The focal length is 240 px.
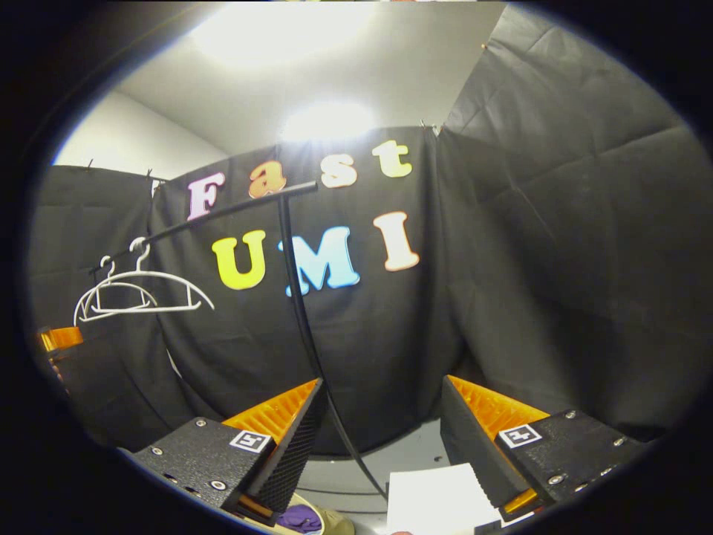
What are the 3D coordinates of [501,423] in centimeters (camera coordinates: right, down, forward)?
(6.6, 8.4, 7.3)

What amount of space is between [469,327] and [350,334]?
51.8cm

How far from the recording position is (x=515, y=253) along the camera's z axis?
59.7 centimetres

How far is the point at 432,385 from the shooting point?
1.07 meters

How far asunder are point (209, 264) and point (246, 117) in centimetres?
250.3

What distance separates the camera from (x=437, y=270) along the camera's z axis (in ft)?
3.50

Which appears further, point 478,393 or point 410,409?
point 410,409

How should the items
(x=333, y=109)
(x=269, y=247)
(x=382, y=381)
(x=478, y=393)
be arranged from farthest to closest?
(x=333, y=109)
(x=269, y=247)
(x=382, y=381)
(x=478, y=393)

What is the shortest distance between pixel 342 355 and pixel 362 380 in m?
0.17

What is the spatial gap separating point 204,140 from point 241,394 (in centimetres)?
342.2

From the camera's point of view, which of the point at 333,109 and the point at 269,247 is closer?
the point at 269,247

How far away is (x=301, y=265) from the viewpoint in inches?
43.64

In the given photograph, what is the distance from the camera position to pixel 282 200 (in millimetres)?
353

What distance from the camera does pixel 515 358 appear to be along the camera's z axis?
0.54 meters

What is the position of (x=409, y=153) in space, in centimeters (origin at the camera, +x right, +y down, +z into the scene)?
(28.2, -73.4, 117.6)

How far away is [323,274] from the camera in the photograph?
3.598ft

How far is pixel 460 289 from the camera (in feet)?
3.03

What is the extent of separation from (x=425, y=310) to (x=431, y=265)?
0.25m

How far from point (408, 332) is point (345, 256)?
19.58 inches

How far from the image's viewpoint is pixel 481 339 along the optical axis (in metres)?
0.72

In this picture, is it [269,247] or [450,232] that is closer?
[450,232]

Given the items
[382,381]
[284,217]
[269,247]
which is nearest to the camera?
[284,217]

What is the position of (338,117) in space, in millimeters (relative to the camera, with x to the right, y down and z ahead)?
(-320, -2387, 2707)
